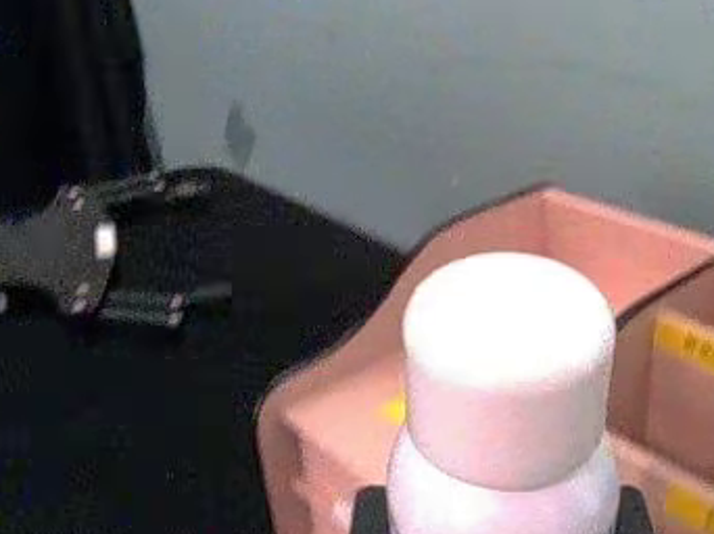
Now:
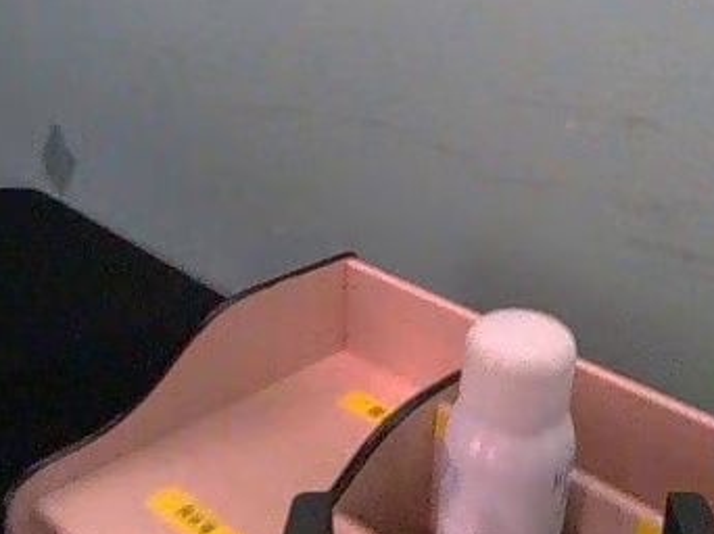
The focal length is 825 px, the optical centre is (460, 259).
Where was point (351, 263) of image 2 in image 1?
[548, 192]
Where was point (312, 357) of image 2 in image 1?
hidden
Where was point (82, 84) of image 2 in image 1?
[261, 60]
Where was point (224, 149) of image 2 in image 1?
[401, 106]
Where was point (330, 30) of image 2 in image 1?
out of view
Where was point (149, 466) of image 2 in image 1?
[377, 379]
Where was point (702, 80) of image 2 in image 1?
out of view
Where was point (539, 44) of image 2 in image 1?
out of view
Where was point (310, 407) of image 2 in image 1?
hidden
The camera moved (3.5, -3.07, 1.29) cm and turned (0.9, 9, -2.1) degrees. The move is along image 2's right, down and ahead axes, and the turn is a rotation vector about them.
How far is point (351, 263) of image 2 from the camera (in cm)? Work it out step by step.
Same point in image 1: (548, 192)
Lens distortion: small
With the camera's turn undone = (548, 192) rotated by (-0.9, -9, 2.1) degrees = (420, 206)
Shift in x = 420 − 351 = 69 px
Pixels from centre = 420 − 460 = -40 px
Depth = (focal length × move right − pixels from centre × move ahead) ÷ shift = (825 × 3.5 − (-40) × 1.29) ÷ 69 = (2887.5 − (-51.6)) ÷ 69 = 2939.1 ÷ 69 = 42.6 cm
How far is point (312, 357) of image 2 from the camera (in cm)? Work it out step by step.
Same point in image 1: hidden, so can't triangulate
Estimated depth ≈ 42.9 cm
